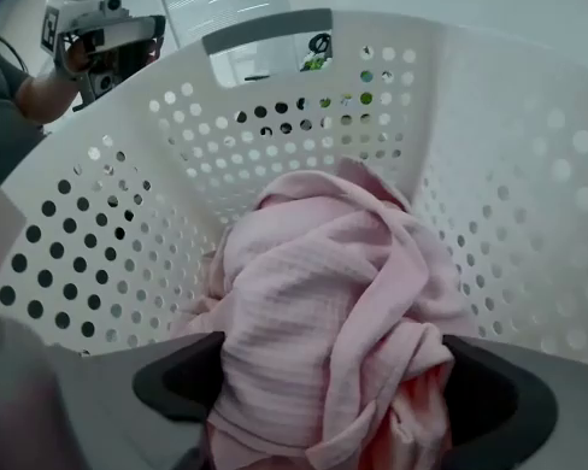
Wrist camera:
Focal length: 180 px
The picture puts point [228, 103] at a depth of 13.8 cm.
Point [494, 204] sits 7.6 cm from the camera.
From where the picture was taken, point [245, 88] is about 12.9 cm away.
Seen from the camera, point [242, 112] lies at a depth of 14.5 cm.
